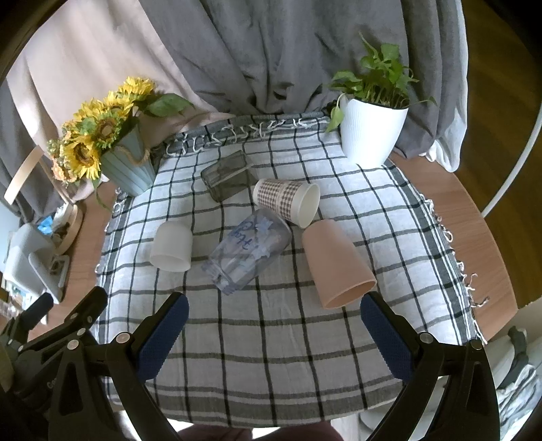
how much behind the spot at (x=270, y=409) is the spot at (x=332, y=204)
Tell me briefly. Around 16.4 centimeters deeper.
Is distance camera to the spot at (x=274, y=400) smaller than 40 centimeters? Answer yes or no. yes
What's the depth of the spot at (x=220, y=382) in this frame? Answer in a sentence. That's 22.3 centimeters.
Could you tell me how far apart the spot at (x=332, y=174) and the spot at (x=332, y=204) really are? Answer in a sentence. That's roughly 8.1 centimeters.
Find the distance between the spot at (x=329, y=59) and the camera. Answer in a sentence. I'd say 35.9 centimeters.
